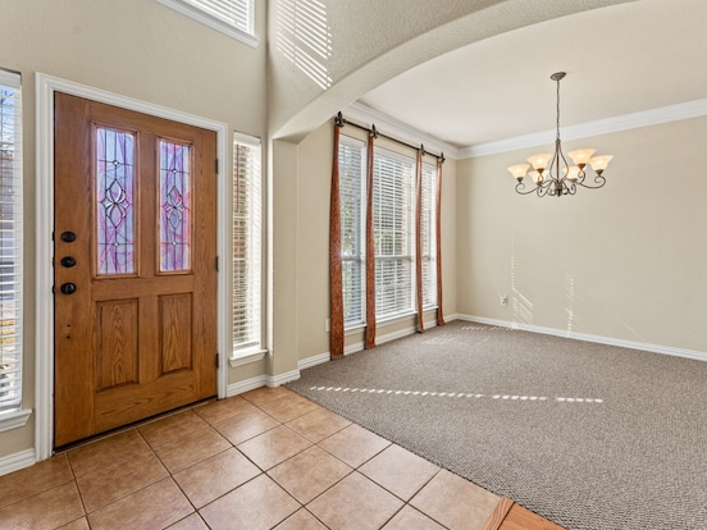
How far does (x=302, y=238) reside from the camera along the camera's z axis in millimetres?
3537

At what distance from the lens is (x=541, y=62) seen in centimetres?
284

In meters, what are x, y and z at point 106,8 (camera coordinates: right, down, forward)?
(-1.48, -1.55, 2.21)

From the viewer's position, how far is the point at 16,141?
1968mm

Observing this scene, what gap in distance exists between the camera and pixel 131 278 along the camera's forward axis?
7.79 ft

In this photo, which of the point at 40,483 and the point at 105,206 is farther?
the point at 105,206

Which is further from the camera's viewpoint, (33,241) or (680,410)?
(680,410)

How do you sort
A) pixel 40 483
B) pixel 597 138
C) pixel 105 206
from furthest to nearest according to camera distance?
pixel 597 138, pixel 105 206, pixel 40 483

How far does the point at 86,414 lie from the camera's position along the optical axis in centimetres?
222

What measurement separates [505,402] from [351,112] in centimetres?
316

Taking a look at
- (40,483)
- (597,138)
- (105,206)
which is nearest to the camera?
(40,483)

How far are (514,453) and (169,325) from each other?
2383mm

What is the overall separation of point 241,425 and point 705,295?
4.73 metres

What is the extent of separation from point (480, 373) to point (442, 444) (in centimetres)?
136

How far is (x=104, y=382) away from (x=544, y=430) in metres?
2.83

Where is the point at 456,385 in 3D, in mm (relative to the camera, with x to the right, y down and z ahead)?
(898, 1048, 3047)

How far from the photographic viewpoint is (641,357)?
3.73 meters

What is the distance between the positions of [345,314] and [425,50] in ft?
8.88

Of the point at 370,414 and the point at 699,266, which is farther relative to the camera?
the point at 699,266

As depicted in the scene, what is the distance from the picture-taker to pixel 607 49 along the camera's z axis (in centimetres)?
263

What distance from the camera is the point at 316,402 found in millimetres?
2777

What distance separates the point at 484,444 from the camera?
2.13 meters

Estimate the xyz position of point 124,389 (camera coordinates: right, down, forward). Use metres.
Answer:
(-1.47, 0.81, 2.37)
